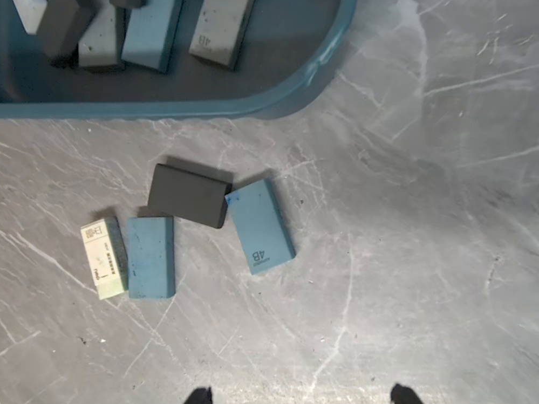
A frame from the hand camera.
### Calling sorted(objects, key=lambda o: o.y) on pixel coordinates with y pointing down, which is first, the cream wrapped eraser @ (103, 258) or the black eraser @ (186, 196)?
The black eraser

### To drag the cream wrapped eraser @ (103, 258) away from the centre of the photo, which way should it be pulled, left or right?
Left

### A crop window starts centred on the image; to bring it closer to the black eraser @ (186, 196), should it slide left or right?
Left

